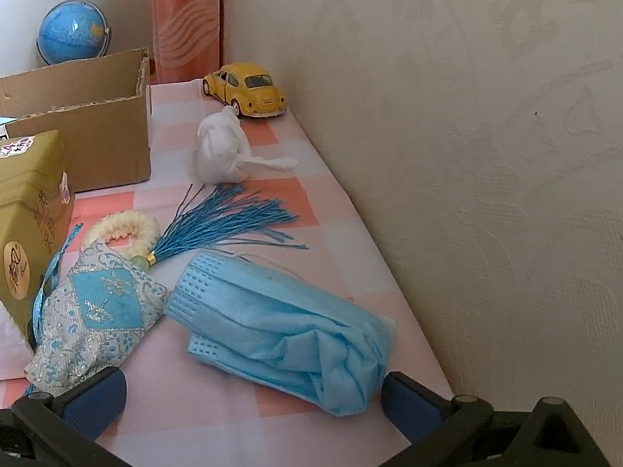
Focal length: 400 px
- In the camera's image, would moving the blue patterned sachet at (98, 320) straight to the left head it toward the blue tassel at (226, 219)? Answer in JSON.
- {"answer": "no"}
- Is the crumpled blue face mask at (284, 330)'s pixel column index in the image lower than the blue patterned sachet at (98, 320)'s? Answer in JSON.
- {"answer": "no"}
